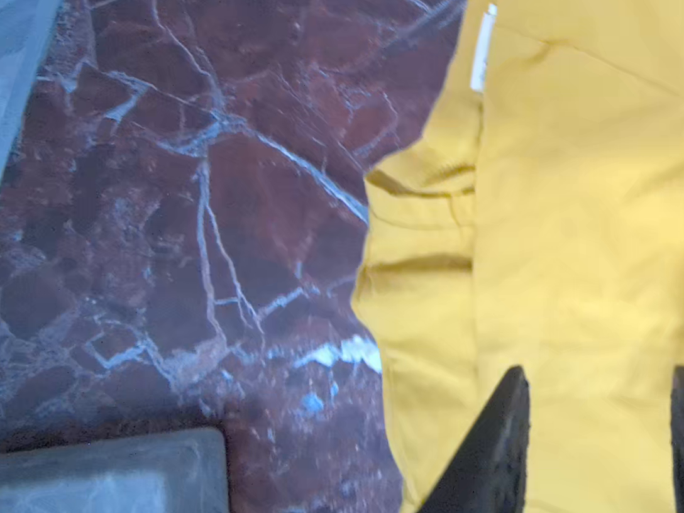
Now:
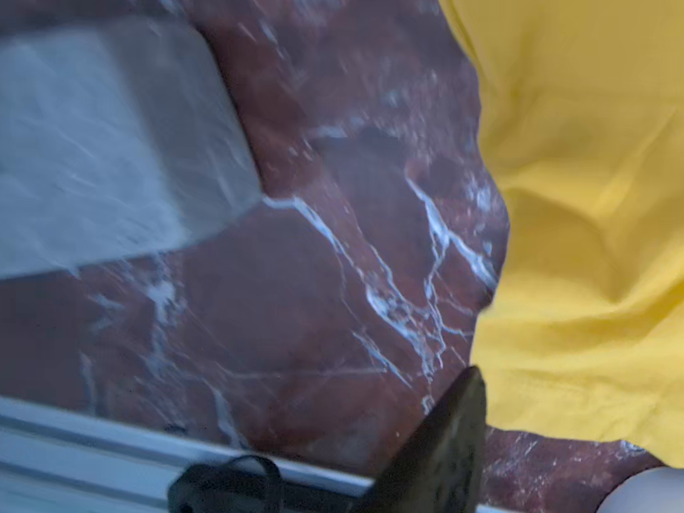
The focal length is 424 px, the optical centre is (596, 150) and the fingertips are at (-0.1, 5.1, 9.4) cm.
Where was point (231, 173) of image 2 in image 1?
out of view
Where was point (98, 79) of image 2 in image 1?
[150, 503]
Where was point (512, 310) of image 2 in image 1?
out of view
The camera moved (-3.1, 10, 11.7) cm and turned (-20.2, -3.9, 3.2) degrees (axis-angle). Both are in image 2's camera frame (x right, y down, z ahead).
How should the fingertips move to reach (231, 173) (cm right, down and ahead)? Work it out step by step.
Match in image 1: out of view, so can't triangulate
Estimated depth ≈ 15.1 cm
Right of the camera ≈ -13.1 cm
Down from the camera ≈ 0.7 cm
Offset = (right, down, depth) − fingertips = (-13.1, 0.7, 15.1) − (-0.1, 5.1, 9.4) = (-13.0, -4.4, 5.7) cm
Would closing now pinch that exact spot? no
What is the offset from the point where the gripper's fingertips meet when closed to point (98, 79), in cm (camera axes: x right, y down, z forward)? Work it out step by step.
Match in image 1: (150, 503)
Lens distortion: small, but non-square pixels can throw off triangulation
Estimated depth ≈ 12.2 cm
Right of the camera ≈ -14.4 cm
Down from the camera ≈ -1.9 cm
Offset = (right, down, depth) − fingertips = (-14.4, -1.9, 12.2) − (-0.1, 5.1, 9.4) = (-14.3, -7.0, 2.8) cm
Would closing now pinch that exact spot? no
